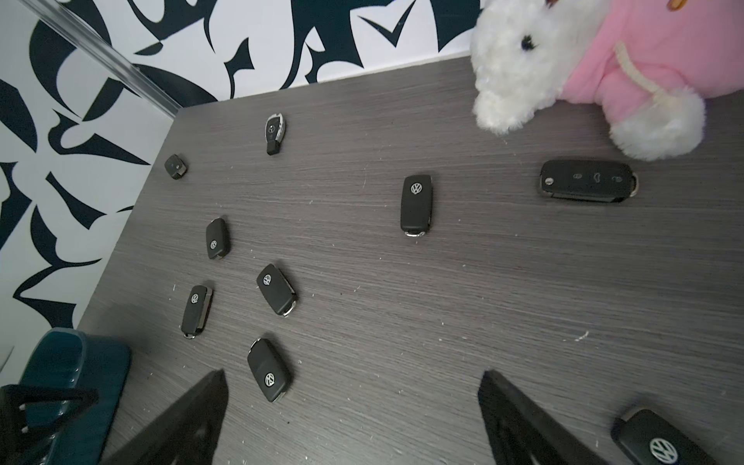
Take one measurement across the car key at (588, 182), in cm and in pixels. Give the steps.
Physical size ≈ 3.6 cm
Endpoints: (588, 200), (589, 160)
Apparent size = √((589 − 588)² + (200 − 160)²) = 40 px
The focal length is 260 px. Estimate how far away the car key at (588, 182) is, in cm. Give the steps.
Distance = focal length × physical size ÷ apparent size = 260 × 3.6 ÷ 40 = 23.4 cm
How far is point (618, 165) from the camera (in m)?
0.23
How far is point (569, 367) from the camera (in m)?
0.21
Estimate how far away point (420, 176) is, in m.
0.30
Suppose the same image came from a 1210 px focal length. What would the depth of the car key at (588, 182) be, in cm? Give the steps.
Distance = focal length × physical size ÷ apparent size = 1210 × 3.6 ÷ 40 = 108.9 cm
